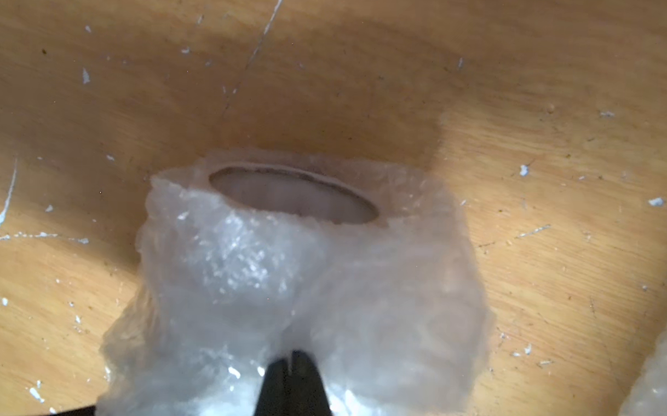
- Tell me the distance between the spot at pixel <93, 227> and the spot at pixel <507, 175>. In centimeters, please. Digits only.
= 19.3
- Where along the depth axis is the spot at pixel <507, 175>, counting from the camera? In centimeters, please. Digits only.
= 15.8
- How far is the spot at pixel <412, 67> from where the picture was taken? In centimeters, please. Digits only.
= 14.8
- The spot at pixel <552, 138> is how far from the camera? In centimeters, please. Digits only.
= 15.4
- Compute the depth of the spot at pixel <444, 195> in camera coordinates. In centimeters, please. Digits only.
= 15.7
